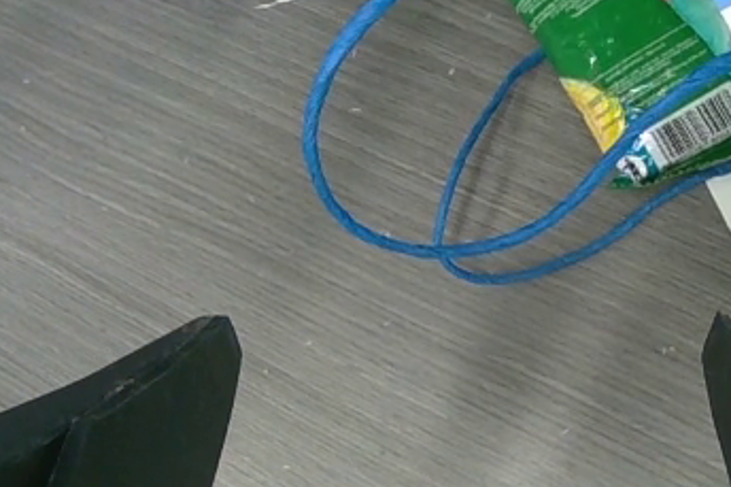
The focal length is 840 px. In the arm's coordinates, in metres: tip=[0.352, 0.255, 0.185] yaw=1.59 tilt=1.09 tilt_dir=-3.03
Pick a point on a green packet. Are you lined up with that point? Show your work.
Green packet: pixel (621, 47)
Spot straight below the gripper: (559, 377)
Gap right in the picture ≈ 0.029 m
Gap up in the picture ≈ 0.111 m
Picture right, in the arm's axes = (cos(yaw), sin(yaw)) = (cos(1.59), sin(1.59)) = (-0.019, 1.000)
Picture up, in the arm's axes = (-sin(yaw), cos(yaw)) = (-1.000, -0.019)
Move = gap right × picture right + gap up × picture up = 0.029 × (-0.019, 1.000) + 0.111 × (-1.000, -0.019) = (-0.112, 0.027) m
New position = tip + move = (0.352, 0.255) + (-0.112, 0.027) = (0.240, 0.282) m
Distance to move = √((-0.112)² + 0.027²) = 0.115 m
Lined up (within 0.02 m)? 0.115 ≥ 0.02, so no
